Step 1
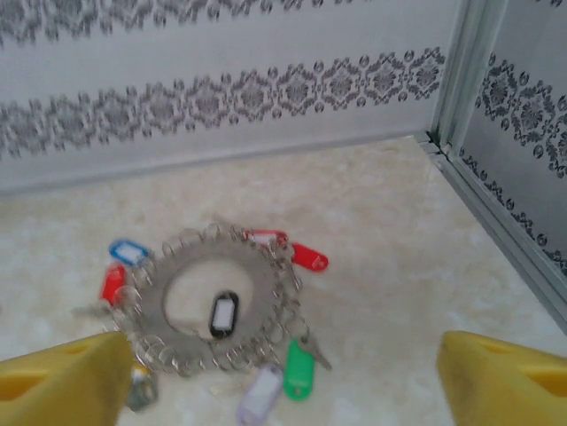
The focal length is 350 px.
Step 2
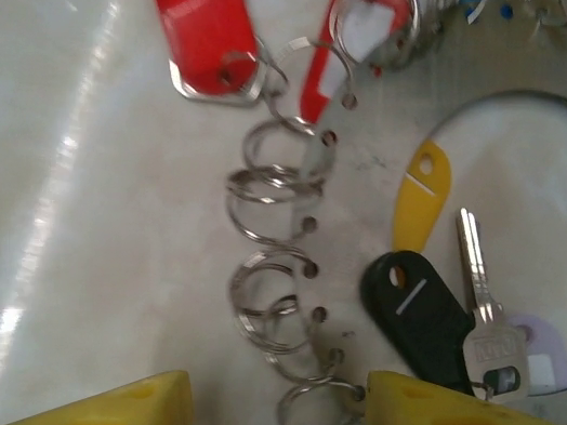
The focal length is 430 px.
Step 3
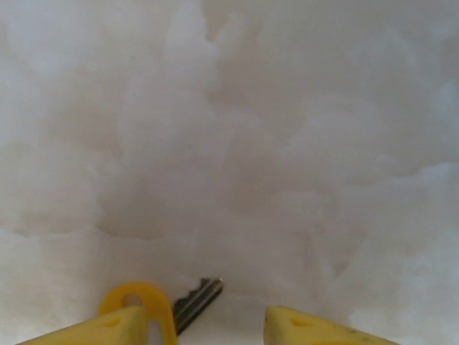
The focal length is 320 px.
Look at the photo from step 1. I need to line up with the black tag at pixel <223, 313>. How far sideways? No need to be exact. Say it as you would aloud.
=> Two inches to the left
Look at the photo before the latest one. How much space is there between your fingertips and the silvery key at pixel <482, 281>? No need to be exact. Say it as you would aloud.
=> Three inches
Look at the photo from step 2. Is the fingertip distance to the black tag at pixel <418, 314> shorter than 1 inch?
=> No
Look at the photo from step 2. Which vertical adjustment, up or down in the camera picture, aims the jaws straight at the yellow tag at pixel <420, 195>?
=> Up
